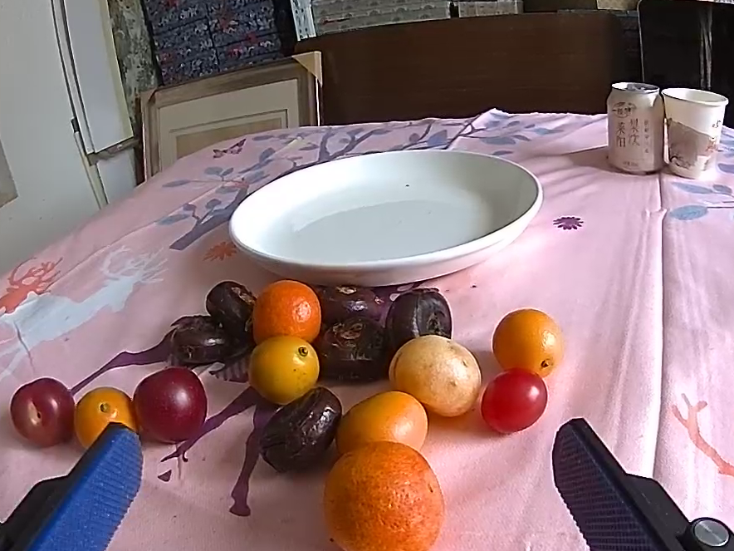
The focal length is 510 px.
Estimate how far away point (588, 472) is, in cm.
9.2
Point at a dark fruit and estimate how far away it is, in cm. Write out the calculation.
Pixel: (297, 433)
Endpoints: (265, 459), (341, 404)
Span in the image = sqrt((341 - 265)^2 + (459 - 404)^2) = 94 px
True span ≈ 4.1 cm
Depth = focal length * true span / span in the image = 510 * 4.1 / 94 = 22.2 cm
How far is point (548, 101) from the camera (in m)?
1.151
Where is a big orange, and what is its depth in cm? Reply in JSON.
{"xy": [380, 493], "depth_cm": 15.7}
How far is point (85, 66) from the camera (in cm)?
136.0
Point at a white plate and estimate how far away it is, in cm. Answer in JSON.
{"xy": [394, 215], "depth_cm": 44.6}
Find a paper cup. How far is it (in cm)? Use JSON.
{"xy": [694, 114], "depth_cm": 39.3}
